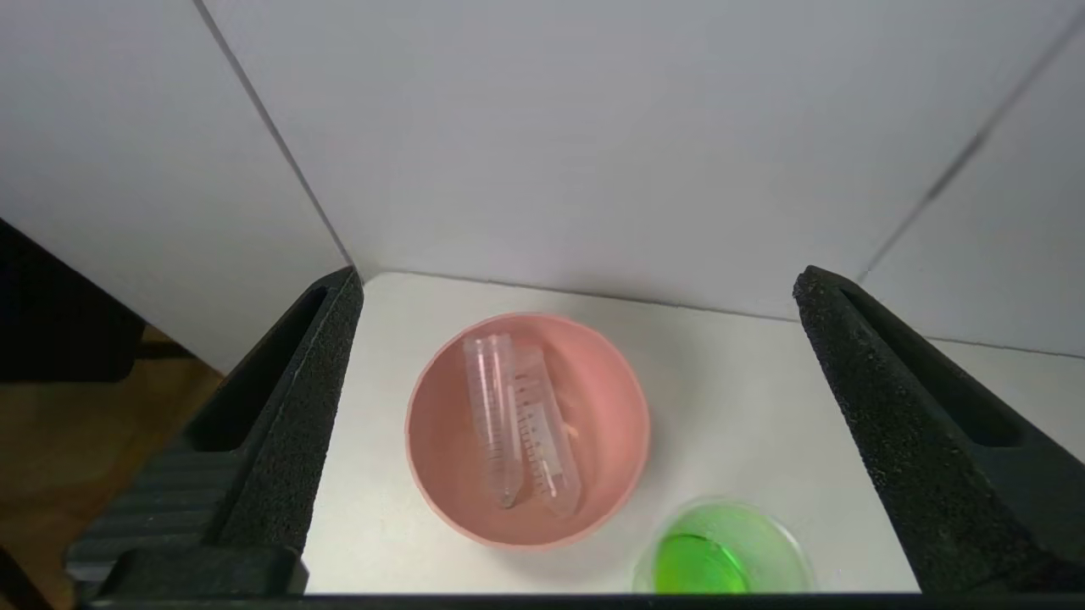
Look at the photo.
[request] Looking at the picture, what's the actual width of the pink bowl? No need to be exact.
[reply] 0.15 metres.
